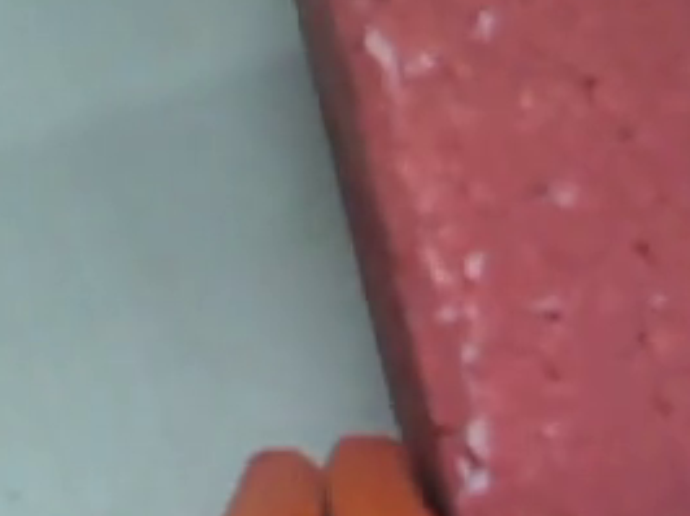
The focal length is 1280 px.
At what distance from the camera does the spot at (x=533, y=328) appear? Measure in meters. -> 0.112 meters.
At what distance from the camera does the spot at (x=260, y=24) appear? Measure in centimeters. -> 14.4 centimeters.
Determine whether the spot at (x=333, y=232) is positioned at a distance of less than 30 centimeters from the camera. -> Yes.
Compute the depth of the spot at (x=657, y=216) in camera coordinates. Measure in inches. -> 4.4 inches.
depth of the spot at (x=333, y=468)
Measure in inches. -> 4.4 inches.
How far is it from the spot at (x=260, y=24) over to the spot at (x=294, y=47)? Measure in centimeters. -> 0.5 centimeters.
